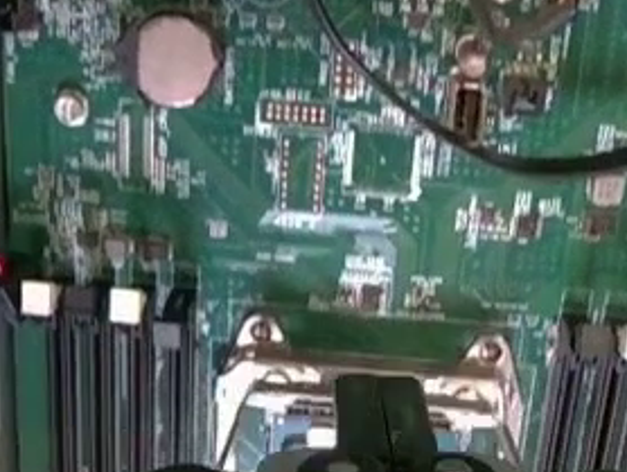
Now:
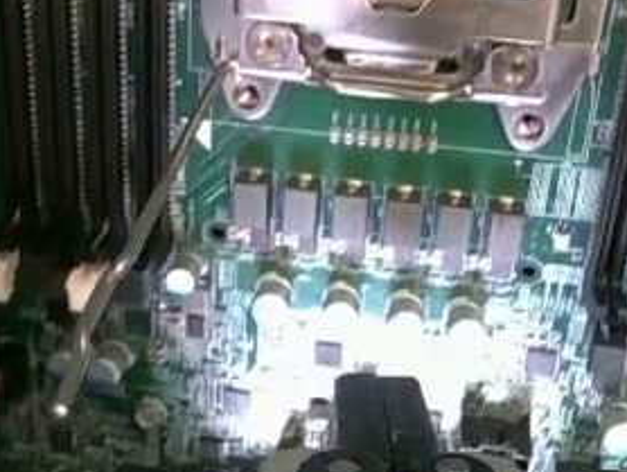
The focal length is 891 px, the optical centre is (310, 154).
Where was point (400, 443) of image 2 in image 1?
on the gripper
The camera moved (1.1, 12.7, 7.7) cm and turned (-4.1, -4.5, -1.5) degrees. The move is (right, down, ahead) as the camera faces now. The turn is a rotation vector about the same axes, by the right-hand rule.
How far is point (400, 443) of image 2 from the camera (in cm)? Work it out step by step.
Same point in image 1: it moves with the camera, so can't triangulate
Estimated depth ≈ 12.2 cm
